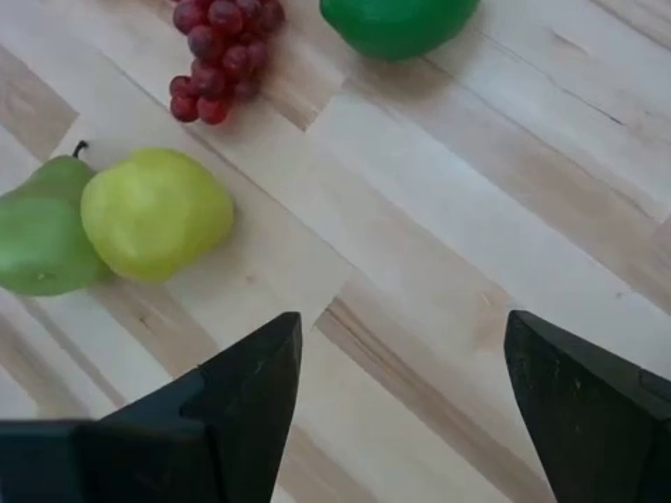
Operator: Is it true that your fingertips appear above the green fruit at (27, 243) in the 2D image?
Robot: no
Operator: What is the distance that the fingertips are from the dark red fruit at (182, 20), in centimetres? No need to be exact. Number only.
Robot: 24
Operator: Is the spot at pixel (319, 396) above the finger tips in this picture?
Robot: no
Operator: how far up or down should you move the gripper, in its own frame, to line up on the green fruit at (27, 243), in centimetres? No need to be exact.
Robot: 3 down
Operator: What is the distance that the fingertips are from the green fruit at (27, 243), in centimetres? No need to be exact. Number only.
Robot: 25
